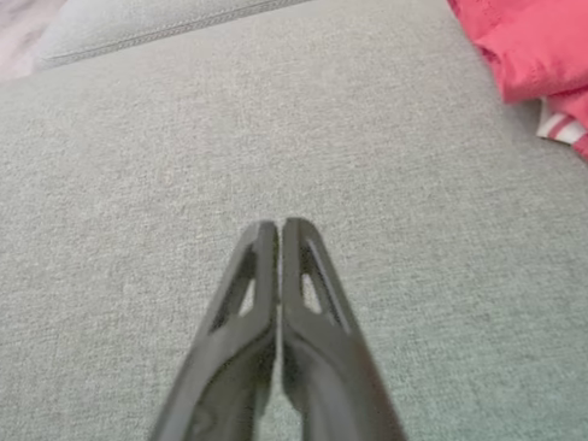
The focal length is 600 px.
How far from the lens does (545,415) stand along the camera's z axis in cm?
16.3

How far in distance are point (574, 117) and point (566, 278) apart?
0.072 m

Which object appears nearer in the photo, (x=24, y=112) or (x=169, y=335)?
(x=169, y=335)

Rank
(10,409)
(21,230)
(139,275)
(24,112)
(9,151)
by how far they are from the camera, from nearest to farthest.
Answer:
(10,409) < (139,275) < (21,230) < (9,151) < (24,112)

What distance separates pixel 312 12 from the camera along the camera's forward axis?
41.8 cm

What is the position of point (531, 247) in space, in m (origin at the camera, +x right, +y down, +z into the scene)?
(0.079, 0.009, 0.201)

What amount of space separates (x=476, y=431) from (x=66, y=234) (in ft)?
0.596

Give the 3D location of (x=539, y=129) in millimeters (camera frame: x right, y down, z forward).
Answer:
(99, -37, 241)

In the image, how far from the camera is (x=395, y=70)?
304 millimetres

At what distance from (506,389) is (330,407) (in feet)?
0.384

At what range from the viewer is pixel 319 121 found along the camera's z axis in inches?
11.04

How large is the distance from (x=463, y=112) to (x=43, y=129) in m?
0.237

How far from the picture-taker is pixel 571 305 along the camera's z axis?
18.4cm

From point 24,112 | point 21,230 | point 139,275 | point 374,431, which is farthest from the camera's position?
point 24,112

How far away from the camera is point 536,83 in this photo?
228 millimetres

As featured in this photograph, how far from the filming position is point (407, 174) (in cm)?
23.9

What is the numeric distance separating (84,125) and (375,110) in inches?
6.56

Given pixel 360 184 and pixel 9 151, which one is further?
pixel 9 151

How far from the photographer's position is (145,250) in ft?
0.779

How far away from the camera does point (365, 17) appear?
37.7cm

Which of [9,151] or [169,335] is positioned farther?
[9,151]

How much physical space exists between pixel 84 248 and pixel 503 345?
0.541 feet

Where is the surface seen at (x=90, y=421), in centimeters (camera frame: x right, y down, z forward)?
(-6.4, 6.3, 18.8)
